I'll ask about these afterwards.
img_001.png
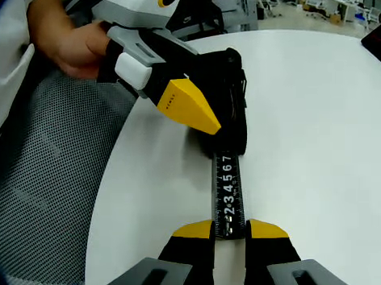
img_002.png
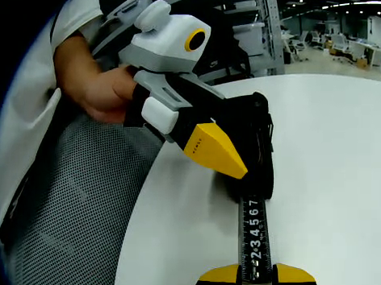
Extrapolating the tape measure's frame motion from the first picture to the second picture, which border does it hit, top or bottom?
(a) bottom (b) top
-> (a) bottom
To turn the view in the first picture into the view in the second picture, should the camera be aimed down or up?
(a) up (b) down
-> (a) up
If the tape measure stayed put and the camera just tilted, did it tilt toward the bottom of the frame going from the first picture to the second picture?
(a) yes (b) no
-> (b) no
